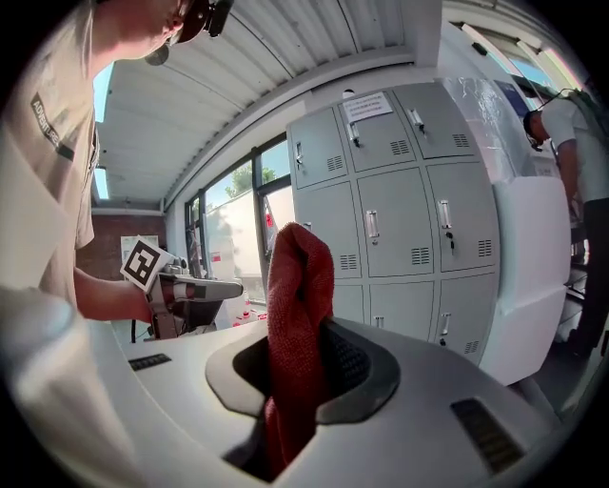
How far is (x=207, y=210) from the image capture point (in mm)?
2570

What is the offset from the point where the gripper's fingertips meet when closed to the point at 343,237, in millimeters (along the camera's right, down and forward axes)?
(171, -76, 506)

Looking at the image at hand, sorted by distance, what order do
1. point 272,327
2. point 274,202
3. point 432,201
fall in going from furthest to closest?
point 274,202 → point 432,201 → point 272,327

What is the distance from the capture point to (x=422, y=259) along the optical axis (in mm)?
465

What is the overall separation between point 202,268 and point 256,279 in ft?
5.17

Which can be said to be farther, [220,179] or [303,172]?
[220,179]

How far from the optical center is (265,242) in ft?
5.91

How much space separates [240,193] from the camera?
81.77 inches

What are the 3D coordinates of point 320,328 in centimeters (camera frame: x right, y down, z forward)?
(1.0, 5.8, 8.9)

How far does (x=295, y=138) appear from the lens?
69.9cm

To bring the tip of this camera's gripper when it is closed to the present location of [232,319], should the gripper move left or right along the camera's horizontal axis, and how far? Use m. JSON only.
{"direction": "left", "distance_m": 0.741}

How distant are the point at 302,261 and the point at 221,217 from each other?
273.3 centimetres

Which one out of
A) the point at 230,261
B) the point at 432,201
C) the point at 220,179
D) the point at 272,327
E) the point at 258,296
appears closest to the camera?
the point at 272,327

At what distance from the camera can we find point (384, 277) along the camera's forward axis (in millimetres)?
537

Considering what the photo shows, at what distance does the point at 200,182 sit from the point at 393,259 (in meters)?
3.28

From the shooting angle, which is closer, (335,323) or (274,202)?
(335,323)

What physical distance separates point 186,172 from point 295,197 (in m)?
2.94

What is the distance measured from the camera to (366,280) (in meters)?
0.57

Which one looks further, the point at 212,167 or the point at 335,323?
the point at 212,167

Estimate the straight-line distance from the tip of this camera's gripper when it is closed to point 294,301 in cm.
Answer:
2.0

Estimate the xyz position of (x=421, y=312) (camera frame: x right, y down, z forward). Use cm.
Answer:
(47.8, 28.6, 46.4)

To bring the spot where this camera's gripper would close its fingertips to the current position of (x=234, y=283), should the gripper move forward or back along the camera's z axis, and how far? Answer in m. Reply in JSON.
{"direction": "forward", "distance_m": 0.110}

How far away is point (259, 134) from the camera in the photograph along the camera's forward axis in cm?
158.4

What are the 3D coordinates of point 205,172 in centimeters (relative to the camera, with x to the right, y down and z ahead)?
(-176.7, -125.0, 207.1)

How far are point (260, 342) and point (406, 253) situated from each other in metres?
0.60

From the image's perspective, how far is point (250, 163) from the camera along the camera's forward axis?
6.395ft

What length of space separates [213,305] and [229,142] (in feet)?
7.61
